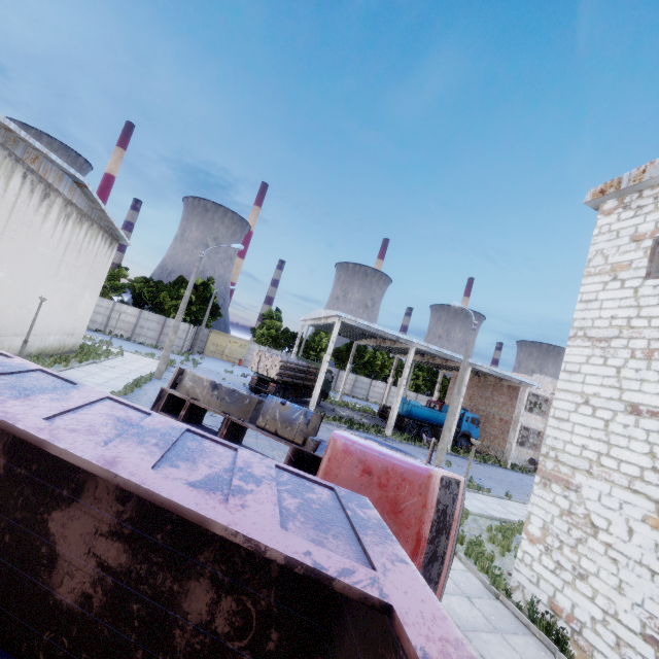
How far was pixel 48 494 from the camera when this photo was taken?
395cm

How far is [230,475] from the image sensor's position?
9.62 feet

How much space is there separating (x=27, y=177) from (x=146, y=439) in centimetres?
1507

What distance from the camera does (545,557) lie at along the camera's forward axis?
793cm

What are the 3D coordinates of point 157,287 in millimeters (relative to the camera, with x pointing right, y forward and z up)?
(-22671, 43312, 5482)

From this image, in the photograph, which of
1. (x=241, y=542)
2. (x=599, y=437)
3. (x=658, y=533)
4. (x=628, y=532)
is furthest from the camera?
(x=599, y=437)

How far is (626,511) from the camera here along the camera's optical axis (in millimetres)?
6801

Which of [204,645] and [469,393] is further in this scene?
[469,393]

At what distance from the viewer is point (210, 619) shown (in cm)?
334

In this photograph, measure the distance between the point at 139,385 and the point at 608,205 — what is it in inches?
824

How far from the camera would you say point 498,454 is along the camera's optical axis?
1294 inches

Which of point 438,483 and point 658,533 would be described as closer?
point 438,483

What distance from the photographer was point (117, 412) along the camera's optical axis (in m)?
3.64

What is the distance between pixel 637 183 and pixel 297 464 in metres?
11.1

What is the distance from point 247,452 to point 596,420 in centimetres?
845

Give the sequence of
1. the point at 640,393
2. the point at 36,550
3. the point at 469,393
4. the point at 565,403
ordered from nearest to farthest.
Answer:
1. the point at 36,550
2. the point at 640,393
3. the point at 565,403
4. the point at 469,393

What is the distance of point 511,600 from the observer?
27.1ft

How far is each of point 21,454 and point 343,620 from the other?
14.0ft

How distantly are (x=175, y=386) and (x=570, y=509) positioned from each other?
10.8 meters

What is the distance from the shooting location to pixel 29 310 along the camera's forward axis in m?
15.3

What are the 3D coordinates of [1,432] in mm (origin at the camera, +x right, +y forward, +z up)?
(-4215, 4234, -1330)

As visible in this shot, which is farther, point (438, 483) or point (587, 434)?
point (587, 434)

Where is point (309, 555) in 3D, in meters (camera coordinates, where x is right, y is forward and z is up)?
(-0.13, 2.05, -1.41)
